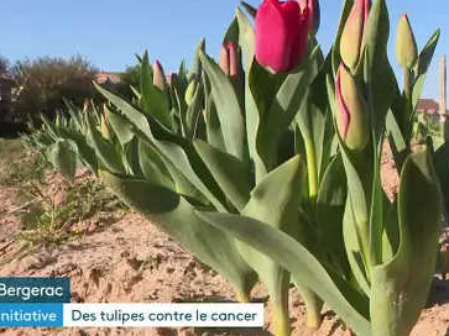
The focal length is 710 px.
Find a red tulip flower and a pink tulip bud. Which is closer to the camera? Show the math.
Red tulip flower: at (281, 33), depth ≈ 47.8 cm
Pink tulip bud: at (350, 110), depth ≈ 42.9 cm
Compare the depths: 42.9 < 47.8
Closer to the camera: pink tulip bud
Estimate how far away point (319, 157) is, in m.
0.561
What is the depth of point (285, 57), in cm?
48.6
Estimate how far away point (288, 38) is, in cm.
48.2
